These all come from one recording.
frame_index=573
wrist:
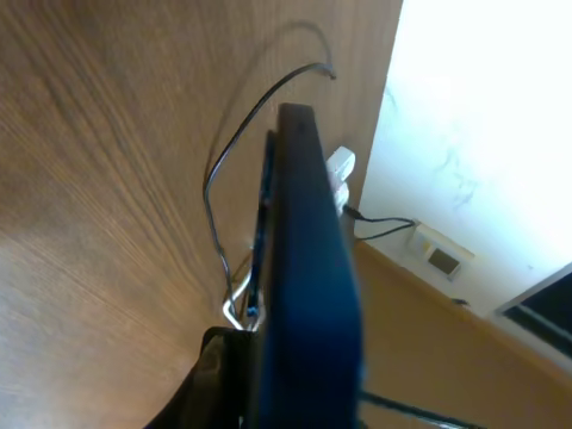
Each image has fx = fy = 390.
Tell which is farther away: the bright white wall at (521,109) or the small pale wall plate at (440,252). The small pale wall plate
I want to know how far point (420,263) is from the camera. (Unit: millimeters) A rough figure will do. 924 millimetres
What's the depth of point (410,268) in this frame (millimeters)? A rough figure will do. 983 millimetres
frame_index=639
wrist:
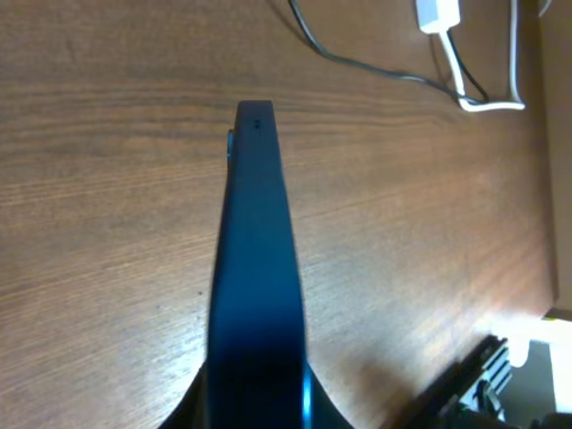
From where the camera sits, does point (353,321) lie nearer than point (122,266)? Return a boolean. False
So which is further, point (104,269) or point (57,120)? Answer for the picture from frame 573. Point (104,269)
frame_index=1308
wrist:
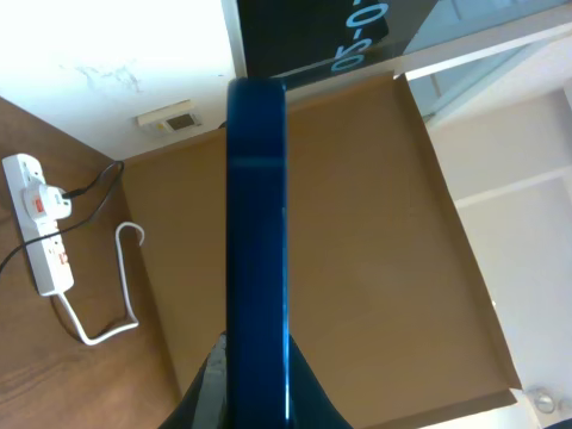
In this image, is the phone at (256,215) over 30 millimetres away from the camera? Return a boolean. True
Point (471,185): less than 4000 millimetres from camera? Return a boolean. True
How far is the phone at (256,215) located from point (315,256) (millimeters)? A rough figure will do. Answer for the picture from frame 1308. 902 millimetres
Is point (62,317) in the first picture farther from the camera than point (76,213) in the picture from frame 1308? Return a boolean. False
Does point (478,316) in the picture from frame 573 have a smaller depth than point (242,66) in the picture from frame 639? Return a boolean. False
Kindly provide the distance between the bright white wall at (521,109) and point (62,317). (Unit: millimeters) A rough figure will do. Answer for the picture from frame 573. 562 millimetres
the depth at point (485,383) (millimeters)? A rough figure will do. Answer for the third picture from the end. 857 millimetres
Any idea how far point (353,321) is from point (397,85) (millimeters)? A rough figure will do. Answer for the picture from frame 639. 253 millimetres
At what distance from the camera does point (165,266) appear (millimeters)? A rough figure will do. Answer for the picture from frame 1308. 982 millimetres
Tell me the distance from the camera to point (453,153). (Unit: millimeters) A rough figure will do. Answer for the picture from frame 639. 515 millimetres
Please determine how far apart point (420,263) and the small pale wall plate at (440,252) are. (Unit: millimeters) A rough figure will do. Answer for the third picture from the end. 105 millimetres
